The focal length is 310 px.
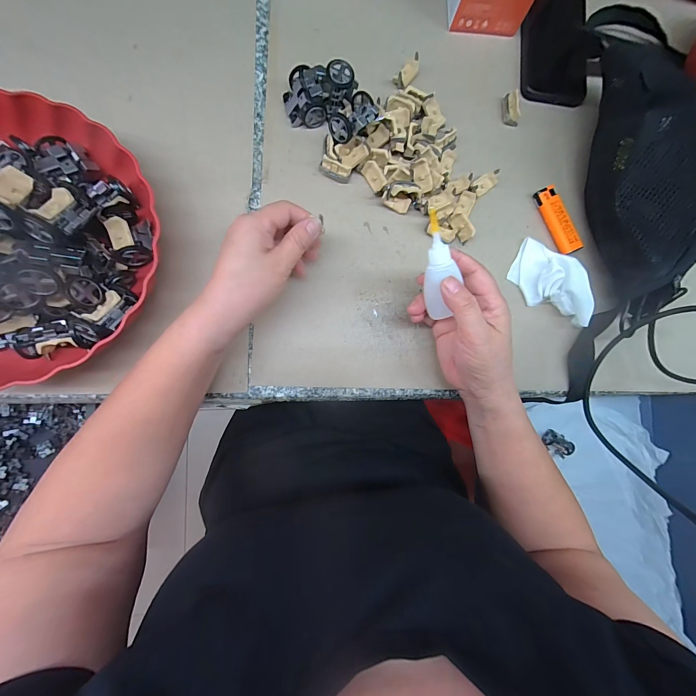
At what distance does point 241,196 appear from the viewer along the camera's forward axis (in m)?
0.327

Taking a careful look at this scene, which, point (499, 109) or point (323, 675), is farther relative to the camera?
point (499, 109)

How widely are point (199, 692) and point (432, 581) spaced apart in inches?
4.77

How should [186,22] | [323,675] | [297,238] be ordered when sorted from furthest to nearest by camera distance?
[186,22] → [297,238] → [323,675]

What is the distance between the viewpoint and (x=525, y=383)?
338mm

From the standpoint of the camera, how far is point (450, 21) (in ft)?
1.198

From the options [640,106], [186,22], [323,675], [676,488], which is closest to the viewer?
[323,675]

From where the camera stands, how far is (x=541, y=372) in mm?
340

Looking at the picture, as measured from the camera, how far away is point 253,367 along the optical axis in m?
0.305

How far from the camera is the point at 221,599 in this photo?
6.44 inches

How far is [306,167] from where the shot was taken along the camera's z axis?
332 mm

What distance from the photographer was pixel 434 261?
25.1 centimetres

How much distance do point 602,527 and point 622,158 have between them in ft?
2.266

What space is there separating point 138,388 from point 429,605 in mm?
230

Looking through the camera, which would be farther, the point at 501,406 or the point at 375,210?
the point at 375,210

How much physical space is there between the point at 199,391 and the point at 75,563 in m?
0.126

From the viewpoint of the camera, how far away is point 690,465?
1.870 feet

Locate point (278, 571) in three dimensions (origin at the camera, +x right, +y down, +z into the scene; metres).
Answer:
(-0.040, 0.130, 0.178)

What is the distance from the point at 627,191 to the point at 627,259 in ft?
0.222

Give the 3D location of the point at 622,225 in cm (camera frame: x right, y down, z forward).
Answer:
(28.1, -12.5, 31.3)

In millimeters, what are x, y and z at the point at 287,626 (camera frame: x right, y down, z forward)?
(-30, 138, 152)

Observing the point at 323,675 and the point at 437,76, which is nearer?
the point at 323,675

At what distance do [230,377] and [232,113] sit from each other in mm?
286
